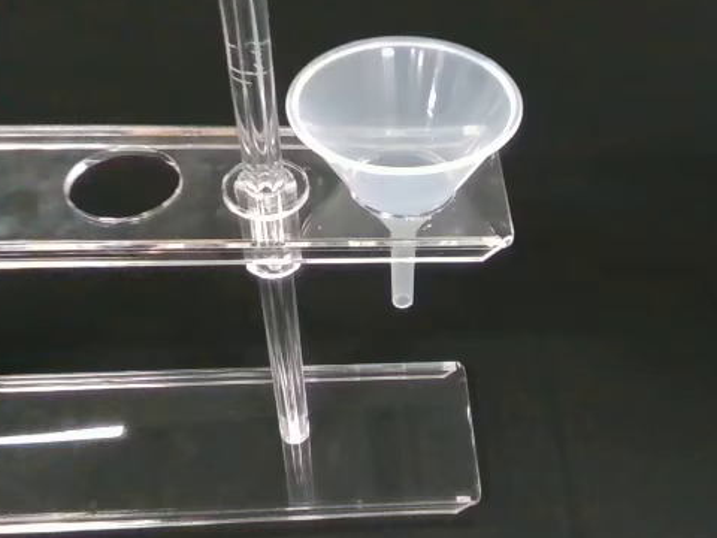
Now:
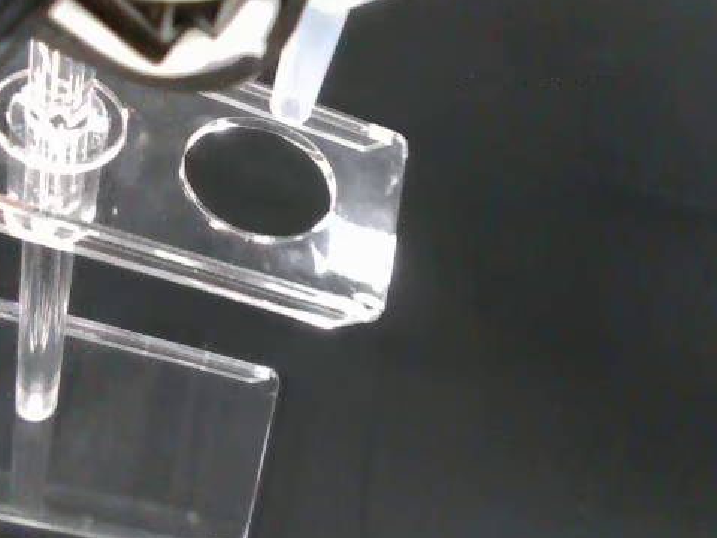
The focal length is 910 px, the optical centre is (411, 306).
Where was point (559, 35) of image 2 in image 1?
[615, 46]
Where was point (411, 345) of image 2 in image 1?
[565, 320]
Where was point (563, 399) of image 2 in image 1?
[712, 328]
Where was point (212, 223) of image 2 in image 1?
[380, 216]
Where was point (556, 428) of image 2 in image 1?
[712, 351]
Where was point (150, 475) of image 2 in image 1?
[390, 464]
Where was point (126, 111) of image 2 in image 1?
[304, 170]
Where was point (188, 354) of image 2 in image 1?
[390, 370]
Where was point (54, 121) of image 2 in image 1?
[263, 190]
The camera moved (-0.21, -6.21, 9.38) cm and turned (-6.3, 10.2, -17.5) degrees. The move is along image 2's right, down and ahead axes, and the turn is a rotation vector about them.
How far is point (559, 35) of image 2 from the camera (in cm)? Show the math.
In image 1: (615, 46)
Lens distortion: small
Corrected for the turn = (615, 46) rotated by (6.3, -10.2, 17.5) degrees = (540, -4)
Shift in y = -4 - 35 = -39 px
Pixels from centre = -4 - 306 = -310 px
Depth = (focal length · move down - pixels from centre · move ahead) / shift = (910 · (-6.21) - (-310) · 9.38) / (-39) = (-5651.1 - (-2907.8)) / (-39) = -2743.3 / (-39) = 70.3 cm
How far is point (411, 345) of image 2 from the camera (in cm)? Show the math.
In image 1: (565, 320)
Lens distortion: small
Corrected for the turn = (565, 320) rotated by (6.3, -10.2, 17.5) degrees = (408, 242)
Shift in y = 242 - 345 = -103 px
Pixels from centre = 242 - 306 = -64 px
Depth = (focal length · move down - pixels from centre · move ahead) / shift = (910 · (-6.21) - (-64) · 9.38) / (-103) = (-5651.1 - (-600.32)) / (-103) = -5050.78 / (-103) = 49.0 cm
